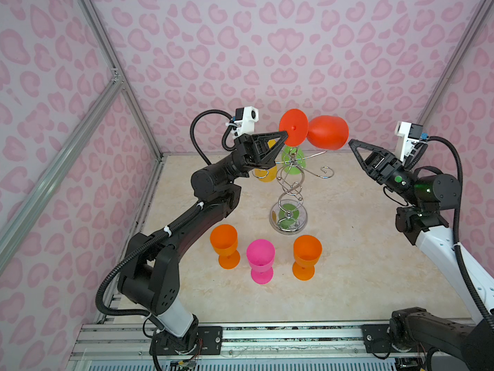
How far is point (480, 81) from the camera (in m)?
0.846
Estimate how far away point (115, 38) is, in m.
0.861
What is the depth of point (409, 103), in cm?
107.3
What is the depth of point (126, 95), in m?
0.991
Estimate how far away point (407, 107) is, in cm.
108.2
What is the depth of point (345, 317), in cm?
79.7
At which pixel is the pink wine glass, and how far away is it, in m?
(261, 252), 0.774 m
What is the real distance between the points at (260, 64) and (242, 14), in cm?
17.0
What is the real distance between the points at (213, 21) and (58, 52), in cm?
44.3
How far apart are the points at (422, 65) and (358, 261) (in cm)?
74.2
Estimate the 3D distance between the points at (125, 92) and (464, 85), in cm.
122.4
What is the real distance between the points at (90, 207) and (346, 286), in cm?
86.2
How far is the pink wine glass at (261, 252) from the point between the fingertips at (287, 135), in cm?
39.3
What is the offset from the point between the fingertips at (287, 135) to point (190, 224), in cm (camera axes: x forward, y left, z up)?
-2.0, 19.5, -18.1
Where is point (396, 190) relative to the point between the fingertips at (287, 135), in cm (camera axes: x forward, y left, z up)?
4.2, -24.8, -11.6
